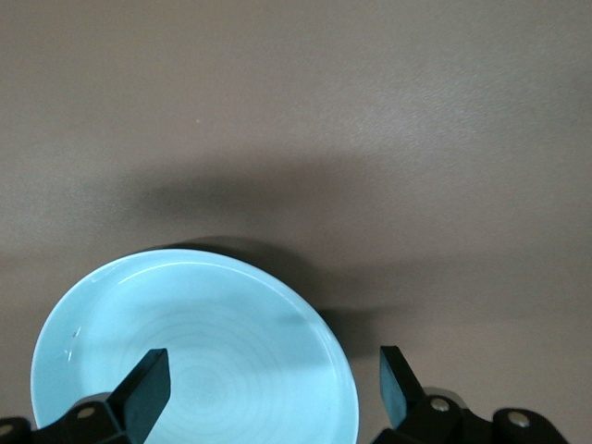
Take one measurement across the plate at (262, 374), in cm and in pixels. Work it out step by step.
Physical span ~ 17.2 cm
Edge pixels: (36, 346), (339, 346)
Span in pixels = 339 - 36 = 303 px
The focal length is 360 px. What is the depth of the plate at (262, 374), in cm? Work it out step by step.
Depth = focal length * physical span / span in pixels = 360 * 17.2 / 303 = 20.4 cm
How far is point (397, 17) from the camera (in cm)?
17.0
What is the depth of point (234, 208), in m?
0.195
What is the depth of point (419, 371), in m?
0.202
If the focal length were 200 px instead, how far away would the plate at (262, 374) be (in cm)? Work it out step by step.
Depth = focal length * physical span / span in pixels = 200 * 17.2 / 303 = 11.4 cm
